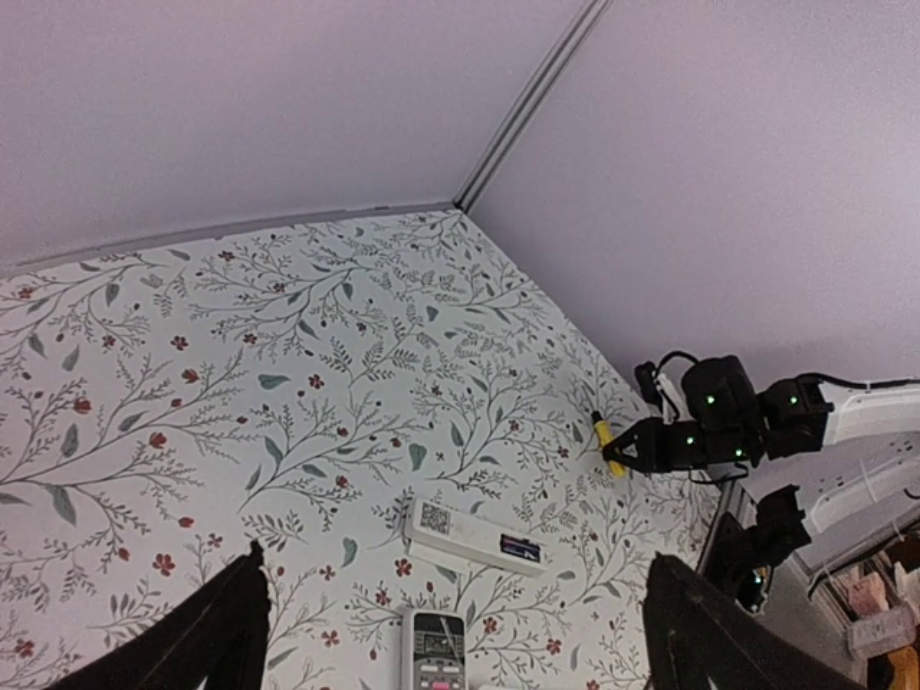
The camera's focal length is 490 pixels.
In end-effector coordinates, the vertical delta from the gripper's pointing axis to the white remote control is 27.2 cm down.
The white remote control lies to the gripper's left.
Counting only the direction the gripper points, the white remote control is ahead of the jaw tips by 14.7 cm.
